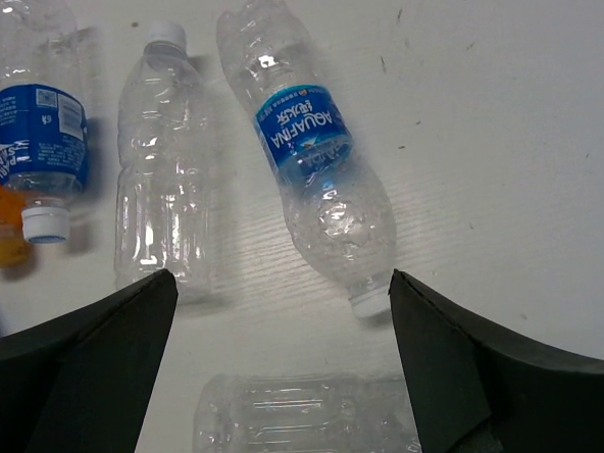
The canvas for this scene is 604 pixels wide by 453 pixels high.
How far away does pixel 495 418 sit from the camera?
0.233 ft

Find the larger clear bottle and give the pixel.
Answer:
[299, 424]

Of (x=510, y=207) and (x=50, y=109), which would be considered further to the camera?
(x=50, y=109)

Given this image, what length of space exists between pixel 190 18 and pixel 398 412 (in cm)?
35.7

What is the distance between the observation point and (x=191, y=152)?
308 mm

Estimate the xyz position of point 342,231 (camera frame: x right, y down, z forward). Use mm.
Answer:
(23, 3, 230)

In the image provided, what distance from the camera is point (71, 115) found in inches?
12.29

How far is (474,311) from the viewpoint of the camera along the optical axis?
25.9 centimetres

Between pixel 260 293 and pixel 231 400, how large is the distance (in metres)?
0.078

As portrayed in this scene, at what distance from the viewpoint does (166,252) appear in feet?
0.913

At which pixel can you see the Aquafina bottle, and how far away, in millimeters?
(317, 174), 238 millimeters

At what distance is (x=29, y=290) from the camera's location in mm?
329

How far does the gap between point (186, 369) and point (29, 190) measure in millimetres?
176

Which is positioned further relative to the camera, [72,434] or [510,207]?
[510,207]

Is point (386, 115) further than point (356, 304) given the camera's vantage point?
Yes

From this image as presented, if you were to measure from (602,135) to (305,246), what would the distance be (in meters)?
0.212

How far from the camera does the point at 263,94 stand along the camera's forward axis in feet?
0.856

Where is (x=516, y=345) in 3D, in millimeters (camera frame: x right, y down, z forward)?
(44, 24, 81)

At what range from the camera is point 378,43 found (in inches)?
12.31
